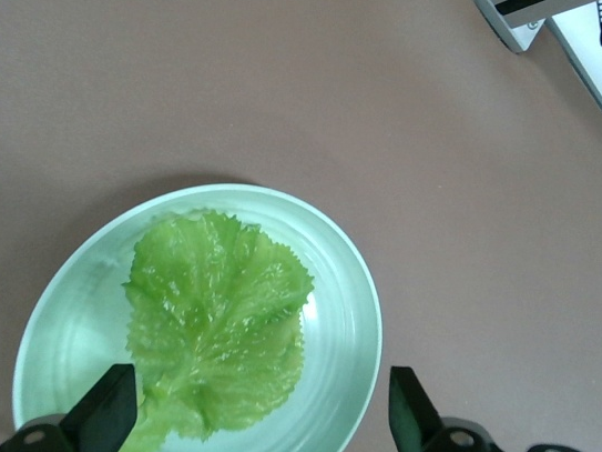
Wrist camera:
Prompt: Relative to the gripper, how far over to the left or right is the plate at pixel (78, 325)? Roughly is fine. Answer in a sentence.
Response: My estimate is 90 mm left.

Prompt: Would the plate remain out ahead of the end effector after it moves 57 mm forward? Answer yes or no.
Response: No

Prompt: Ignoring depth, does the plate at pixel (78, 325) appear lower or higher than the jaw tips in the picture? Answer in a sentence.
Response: The plate at pixel (78, 325) is higher in the picture.

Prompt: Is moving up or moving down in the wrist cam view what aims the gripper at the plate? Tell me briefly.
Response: Up, in the image.

